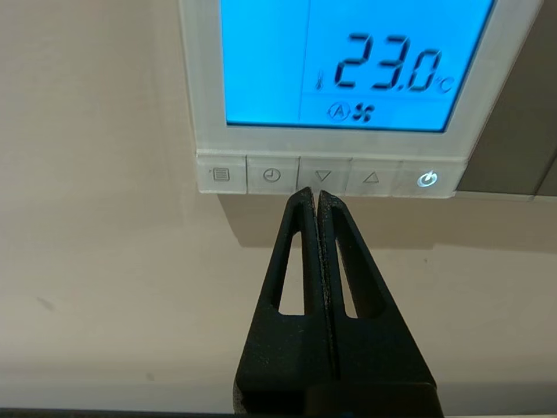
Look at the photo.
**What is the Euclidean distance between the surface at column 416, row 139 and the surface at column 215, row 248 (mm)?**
96 millimeters

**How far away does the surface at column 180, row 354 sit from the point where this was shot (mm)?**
230 millimeters

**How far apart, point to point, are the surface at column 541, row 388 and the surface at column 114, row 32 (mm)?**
340 millimeters

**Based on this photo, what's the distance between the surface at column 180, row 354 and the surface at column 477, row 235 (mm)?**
179 millimeters

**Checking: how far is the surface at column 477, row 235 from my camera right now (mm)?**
163 millimeters

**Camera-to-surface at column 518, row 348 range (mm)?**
230 millimeters

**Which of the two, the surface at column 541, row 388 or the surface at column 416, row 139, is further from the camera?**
The surface at column 541, row 388

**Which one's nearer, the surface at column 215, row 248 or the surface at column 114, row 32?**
The surface at column 114, row 32

